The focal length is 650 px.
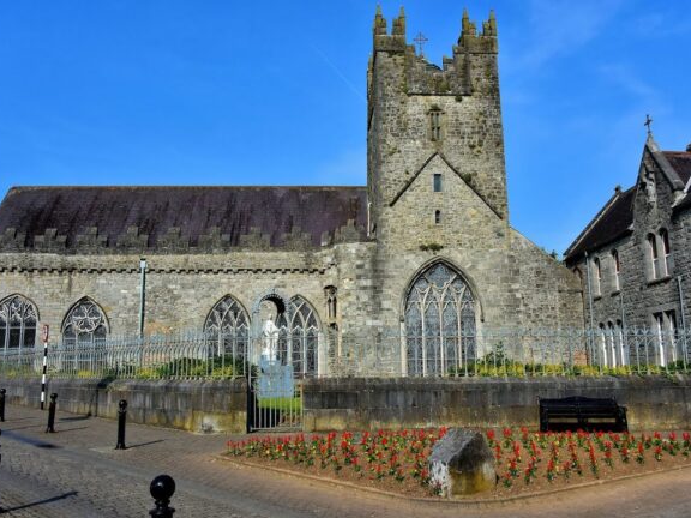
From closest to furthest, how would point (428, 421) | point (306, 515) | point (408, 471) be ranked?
point (306, 515) < point (408, 471) < point (428, 421)

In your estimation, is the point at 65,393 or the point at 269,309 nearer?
the point at 65,393

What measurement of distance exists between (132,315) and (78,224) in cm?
719

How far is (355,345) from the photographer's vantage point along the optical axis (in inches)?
955

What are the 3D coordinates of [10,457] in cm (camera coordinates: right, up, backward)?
(-596, -353, -1175)

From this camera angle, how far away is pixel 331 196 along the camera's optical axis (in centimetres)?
3573

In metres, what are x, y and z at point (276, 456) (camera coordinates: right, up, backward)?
(-1.24, -3.55, -11.75)

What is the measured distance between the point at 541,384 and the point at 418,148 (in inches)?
578

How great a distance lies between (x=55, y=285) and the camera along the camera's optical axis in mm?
29865

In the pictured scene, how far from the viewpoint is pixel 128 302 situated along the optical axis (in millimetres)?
29729

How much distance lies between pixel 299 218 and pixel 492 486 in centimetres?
2553

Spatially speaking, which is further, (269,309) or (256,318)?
(269,309)

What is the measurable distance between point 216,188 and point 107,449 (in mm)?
24677

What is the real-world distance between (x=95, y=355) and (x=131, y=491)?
403 inches

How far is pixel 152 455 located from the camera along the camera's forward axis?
12402 mm

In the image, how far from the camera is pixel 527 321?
2631 centimetres

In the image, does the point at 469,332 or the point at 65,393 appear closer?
the point at 65,393

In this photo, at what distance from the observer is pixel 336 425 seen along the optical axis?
14834 mm

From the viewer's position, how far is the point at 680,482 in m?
9.87

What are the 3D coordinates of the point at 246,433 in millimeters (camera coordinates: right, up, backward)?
(-2239, -3953, -14805)

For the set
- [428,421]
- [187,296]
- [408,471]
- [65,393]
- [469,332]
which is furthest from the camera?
[187,296]

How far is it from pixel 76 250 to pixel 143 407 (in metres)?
16.0

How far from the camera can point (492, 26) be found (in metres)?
28.5
